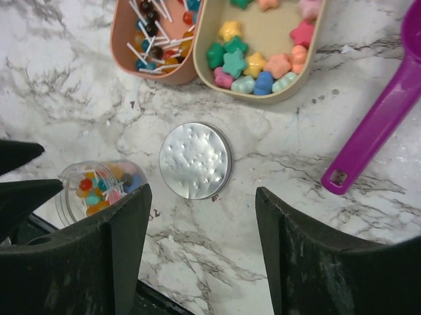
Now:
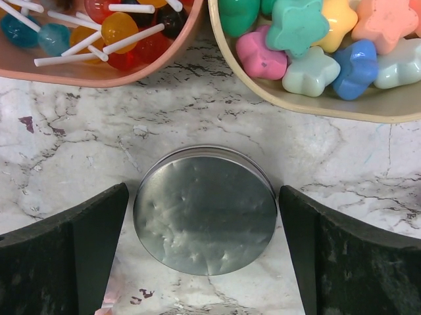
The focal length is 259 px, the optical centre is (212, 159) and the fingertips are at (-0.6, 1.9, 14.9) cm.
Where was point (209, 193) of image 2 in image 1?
[196, 144]
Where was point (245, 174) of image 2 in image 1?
[213, 136]
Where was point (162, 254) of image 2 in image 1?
[169, 179]
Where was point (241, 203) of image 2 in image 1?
[210, 152]
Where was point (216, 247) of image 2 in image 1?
[195, 179]
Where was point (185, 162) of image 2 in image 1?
[187, 125]
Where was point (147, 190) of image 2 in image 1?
[169, 138]
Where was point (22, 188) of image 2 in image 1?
[120, 135]
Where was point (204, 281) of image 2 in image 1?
[189, 211]
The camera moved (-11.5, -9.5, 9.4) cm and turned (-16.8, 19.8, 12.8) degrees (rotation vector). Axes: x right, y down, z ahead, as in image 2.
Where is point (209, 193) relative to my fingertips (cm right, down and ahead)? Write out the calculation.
Same point in image 1: (196, 144)
Lens distortion: small
Corrected for the turn = (196, 144) rotated by (16.8, -19.8, -12.8) degrees = (83, 75)
Parallax in x = 83 - 209 = -126 px
Pixels from centre = 83 - 212 = -129 px
Depth = (focal length · move right - pixels from centre · move ahead) / parallax = (259 · (-11.5) - (-129) · 9.4) / (-126) = (-2978.5 - (-1212.6)) / (-126) = -1765.9 / (-126) = 14.0 cm
Right of the camera = (x - centre x) · depth / focal length = (209 - 212) · 14.0 / 259 = -0.2 cm
Down from the camera = (y - centre y) · depth / focal length = (193 - 159) · 14.0 / 259 = 1.8 cm
From the fingertips = (right, down, depth) - fingertips = (-0.2, 1.8, 14.0) - (-0.6, 1.9, 14.9) = (0.4, -0.1, -0.9) cm
Would the fingertips close on that exact spot? yes
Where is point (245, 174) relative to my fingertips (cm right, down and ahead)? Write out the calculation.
Same point in image 1: (213, 136)
Lens distortion: small
Corrected for the turn = (213, 136) rotated by (16.8, -19.8, -12.8) degrees = (101, 62)
Parallax in x = 101 - 245 = -144 px
Pixels from centre = 101 - 212 = -111 px
Depth = (focal length · move right - pixels from centre · move ahead) / parallax = (259 · (-11.5) - (-111) · 9.4) / (-144) = (-2978.5 - (-1043.4)) / (-144) = -1935.1 / (-144) = 13.4 cm
Right of the camera = (x - centre x) · depth / focal length = (245 - 212) · 13.4 / 259 = 1.7 cm
Down from the camera = (y - centre y) · depth / focal length = (174 - 159) · 13.4 / 259 = 0.8 cm
From the fingertips = (right, down, depth) - fingertips = (1.7, 0.8, 13.4) - (-0.6, 1.9, 14.9) = (2.3, -1.1, -1.5) cm
Would the fingertips close on that exact spot? maybe
